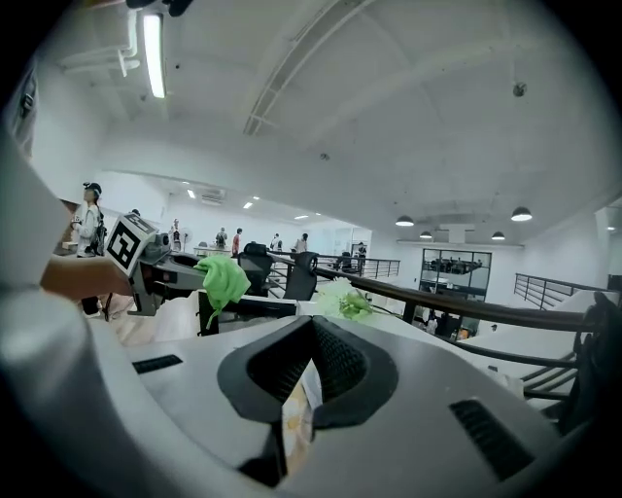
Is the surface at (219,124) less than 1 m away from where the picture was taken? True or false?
False
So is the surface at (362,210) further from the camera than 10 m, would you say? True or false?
False
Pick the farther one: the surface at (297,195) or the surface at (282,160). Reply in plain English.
Given the surface at (297,195) and the surface at (282,160), the farther one from the lens is the surface at (297,195).
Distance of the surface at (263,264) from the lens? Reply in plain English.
The distance from the camera to the surface at (263,264) is 2.06 m.
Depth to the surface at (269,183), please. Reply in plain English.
The picture puts the surface at (269,183) at a depth of 3.25 m.
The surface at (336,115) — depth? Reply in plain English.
The distance from the camera to the surface at (336,115) is 2.19 m.
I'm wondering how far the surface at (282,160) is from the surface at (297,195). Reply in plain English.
The Euclidean distance from the surface at (297,195) to the surface at (282,160) measures 0.97 m.
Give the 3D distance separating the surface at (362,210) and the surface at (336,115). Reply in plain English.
The surface at (362,210) and the surface at (336,115) are 3.43 m apart.
